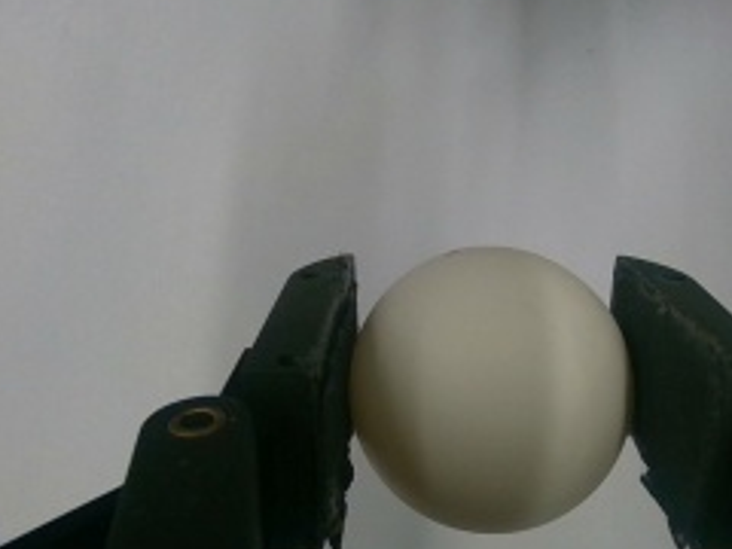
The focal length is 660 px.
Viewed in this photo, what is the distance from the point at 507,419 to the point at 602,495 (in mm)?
207

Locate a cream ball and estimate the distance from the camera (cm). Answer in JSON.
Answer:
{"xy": [489, 388], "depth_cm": 7.3}

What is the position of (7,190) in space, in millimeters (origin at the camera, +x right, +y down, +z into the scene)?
(-190, -45, 372)

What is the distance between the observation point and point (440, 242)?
0.291 metres

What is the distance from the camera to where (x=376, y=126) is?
311 millimetres

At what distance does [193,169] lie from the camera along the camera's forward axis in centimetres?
33.8

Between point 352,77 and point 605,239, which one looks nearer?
point 605,239

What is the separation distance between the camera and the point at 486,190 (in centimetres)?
28.8

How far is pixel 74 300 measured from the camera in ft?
1.133

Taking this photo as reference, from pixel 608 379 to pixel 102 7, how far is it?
38.0cm

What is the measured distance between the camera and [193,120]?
34.3cm

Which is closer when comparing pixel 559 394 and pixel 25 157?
pixel 559 394

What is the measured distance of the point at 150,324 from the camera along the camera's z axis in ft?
1.079

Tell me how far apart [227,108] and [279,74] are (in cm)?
3.1

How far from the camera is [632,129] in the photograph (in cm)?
27.2

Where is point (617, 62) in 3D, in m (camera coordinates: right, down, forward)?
(0.110, -0.093, 0.279)

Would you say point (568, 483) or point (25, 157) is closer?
point (568, 483)

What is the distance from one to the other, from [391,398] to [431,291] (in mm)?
14
